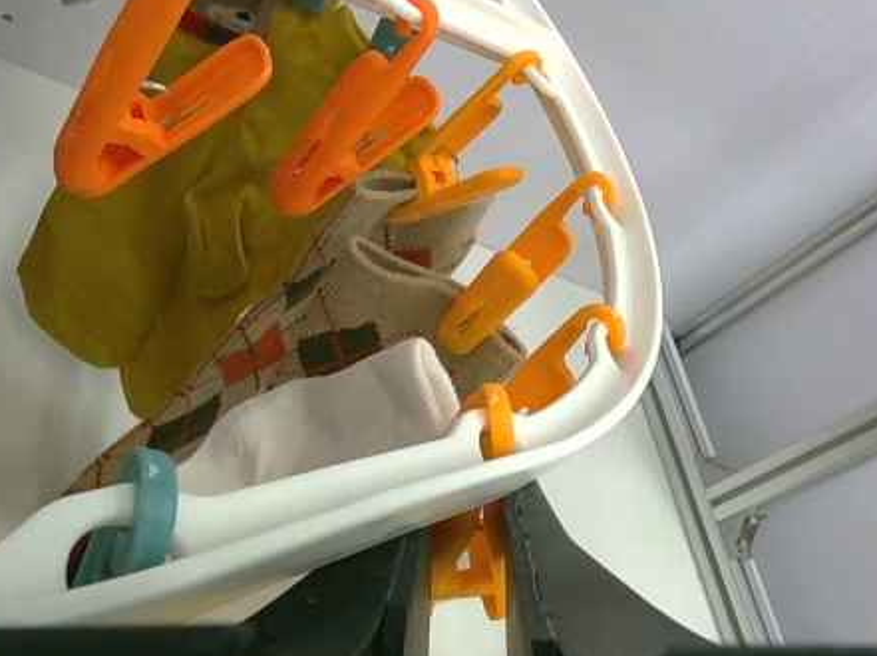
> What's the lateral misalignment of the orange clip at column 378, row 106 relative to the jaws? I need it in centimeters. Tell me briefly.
2.4 cm to the left, roughly.
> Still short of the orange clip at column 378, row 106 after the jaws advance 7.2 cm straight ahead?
yes
